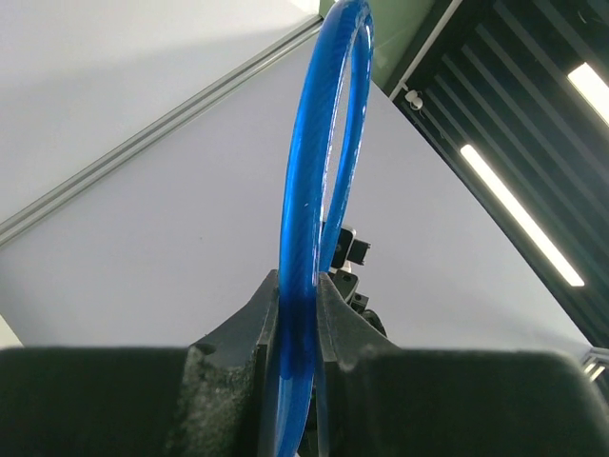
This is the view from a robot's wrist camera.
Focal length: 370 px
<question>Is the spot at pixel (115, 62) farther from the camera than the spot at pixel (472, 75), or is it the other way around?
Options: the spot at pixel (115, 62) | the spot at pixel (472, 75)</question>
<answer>the spot at pixel (472, 75)</answer>
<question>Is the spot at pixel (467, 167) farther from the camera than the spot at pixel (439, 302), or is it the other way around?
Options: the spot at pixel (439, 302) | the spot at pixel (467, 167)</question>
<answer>the spot at pixel (467, 167)</answer>
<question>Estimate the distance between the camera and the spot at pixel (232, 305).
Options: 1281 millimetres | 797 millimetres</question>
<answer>797 millimetres</answer>
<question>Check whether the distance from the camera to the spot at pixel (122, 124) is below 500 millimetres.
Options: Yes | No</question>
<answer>No</answer>
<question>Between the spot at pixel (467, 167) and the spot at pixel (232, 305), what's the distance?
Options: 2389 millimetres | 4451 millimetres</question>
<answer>2389 millimetres</answer>
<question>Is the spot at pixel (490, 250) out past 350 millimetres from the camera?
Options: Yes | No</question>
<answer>Yes</answer>
